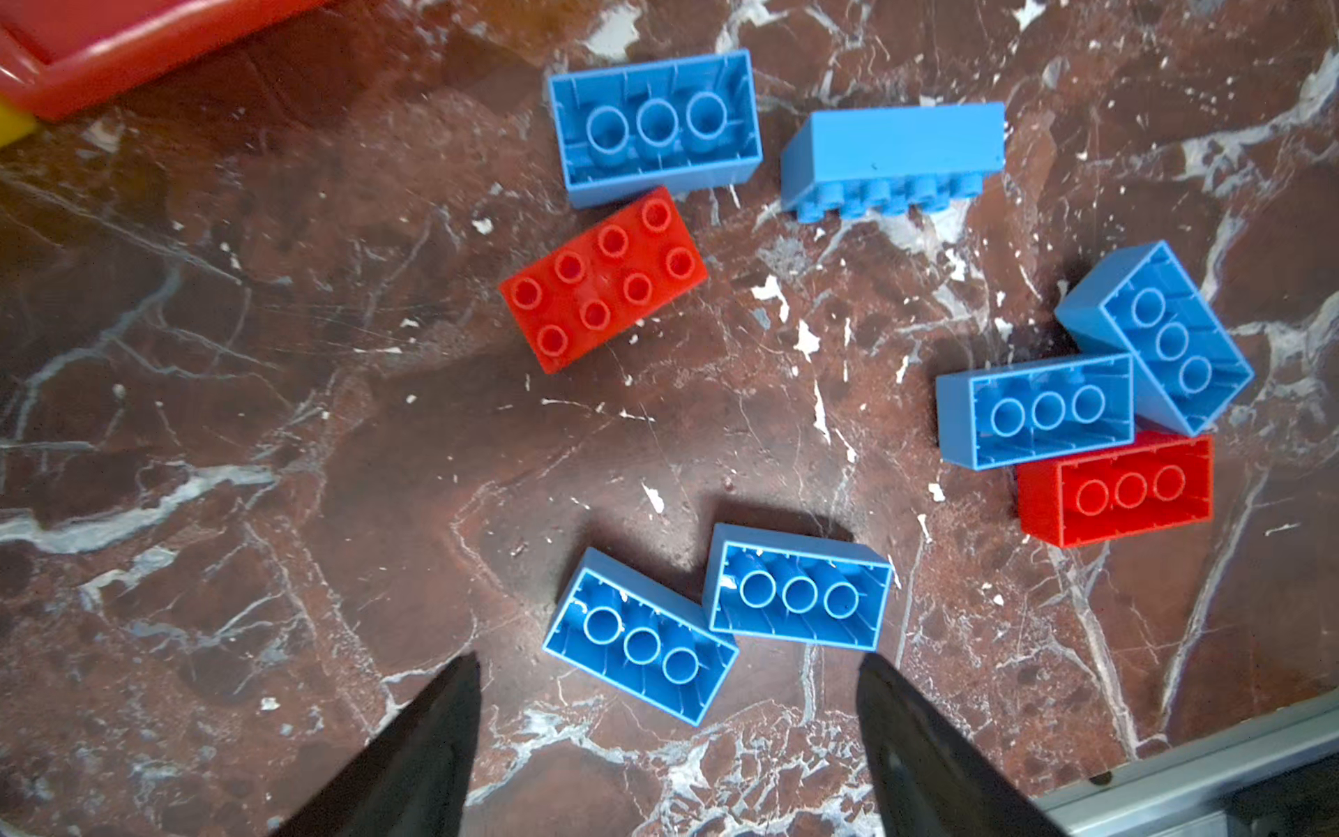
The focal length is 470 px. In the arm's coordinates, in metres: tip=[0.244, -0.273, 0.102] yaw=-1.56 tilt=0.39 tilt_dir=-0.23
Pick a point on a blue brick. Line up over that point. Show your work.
Blue brick: pixel (630, 632)
Going straight down, the gripper lands at: (638, 533)
Error right in the image ~ -0.004 m
Error up in the image ~ -0.027 m
Image right, in the arm's axes = (cos(yaw), sin(yaw)) = (cos(-1.56), sin(-1.56)) = (0.011, -1.000)
Image up, in the arm's axes = (-sin(yaw), cos(yaw)) = (1.000, 0.011)
Move = error right * image right + error up * image up = -0.004 * (0.011, -1.000) + (-0.027) * (1.000, 0.011) = (-0.027, 0.004) m
Target = tip + move = (0.244, -0.273) + (-0.027, 0.004) = (0.217, -0.269) m
Distance to move = sqrt((-0.027)**2 + 0.004**2) = 0.027 m
Lined up already (within 0.02 m)? 0.027 >= 0.02, so no
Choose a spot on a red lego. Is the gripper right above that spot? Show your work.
Red lego: pixel (630, 263)
Going straight down, the gripper lands at: (638, 533)
Error right in the image ~ -0.003 m
Error up in the image ~ 0.093 m
Image right, in the arm's axes = (cos(yaw), sin(yaw)) = (cos(-1.56), sin(-1.56)) = (0.011, -1.000)
Image up, in the arm's axes = (-sin(yaw), cos(yaw)) = (1.000, 0.011)
Move = error right * image right + error up * image up = -0.003 * (0.011, -1.000) + 0.093 * (1.000, 0.011) = (0.093, 0.004) m
Target = tip + move = (0.244, -0.273) + (0.093, 0.004) = (0.337, -0.269) m
Distance to move = sqrt(0.093**2 + 0.004**2) = 0.093 m
Lined up (within 0.02 m)? 0.093 >= 0.02, so no
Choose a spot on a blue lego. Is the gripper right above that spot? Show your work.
Blue lego: pixel (657, 123)
Going straight down, the gripper lands at: (638, 533)
Error right in the image ~ 0.006 m
Error up in the image ~ 0.135 m
Image right, in the arm's axes = (cos(yaw), sin(yaw)) = (cos(-1.56), sin(-1.56)) = (0.011, -1.000)
Image up, in the arm's axes = (-sin(yaw), cos(yaw)) = (1.000, 0.011)
Move = error right * image right + error up * image up = 0.006 * (0.011, -1.000) + 0.135 * (1.000, 0.011) = (0.135, -0.005) m
Target = tip + move = (0.244, -0.273) + (0.135, -0.005) = (0.379, -0.278) m
Distance to move = sqrt(0.135**2 + (-0.005)**2) = 0.135 m
Lined up (within 0.02 m)? 0.135 >= 0.02, so no
